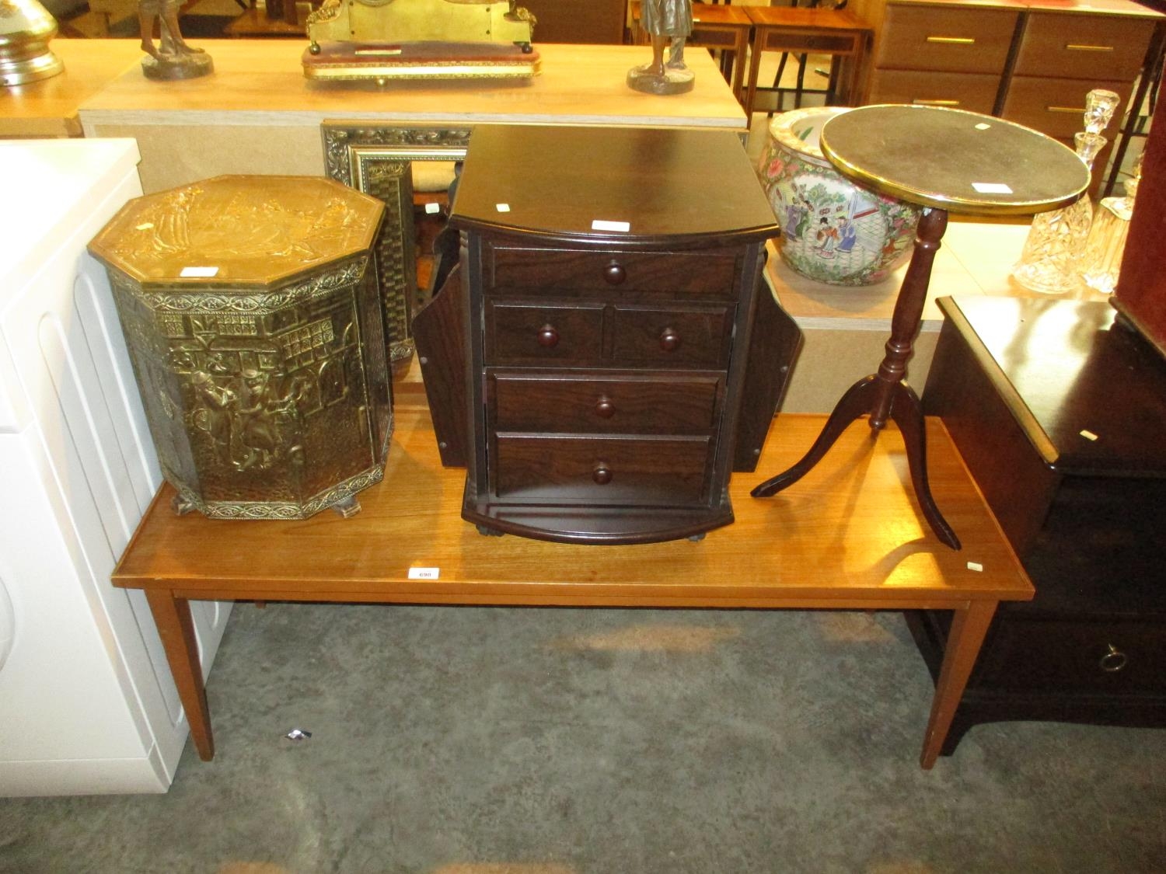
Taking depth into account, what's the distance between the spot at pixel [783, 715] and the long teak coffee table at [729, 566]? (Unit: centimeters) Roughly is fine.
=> 38 centimetres.
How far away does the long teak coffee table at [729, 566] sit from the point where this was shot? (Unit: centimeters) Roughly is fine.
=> 187 centimetres.
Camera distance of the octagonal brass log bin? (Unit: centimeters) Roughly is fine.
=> 167 centimetres.
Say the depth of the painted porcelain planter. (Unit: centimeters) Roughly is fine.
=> 208 centimetres.
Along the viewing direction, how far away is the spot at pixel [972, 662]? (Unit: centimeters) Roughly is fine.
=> 194 centimetres.
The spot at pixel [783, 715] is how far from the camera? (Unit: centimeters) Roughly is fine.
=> 212 centimetres.
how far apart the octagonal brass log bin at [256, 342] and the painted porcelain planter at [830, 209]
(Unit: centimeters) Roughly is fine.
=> 91 centimetres.
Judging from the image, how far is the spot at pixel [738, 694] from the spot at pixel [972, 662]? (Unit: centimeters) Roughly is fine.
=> 39 centimetres.
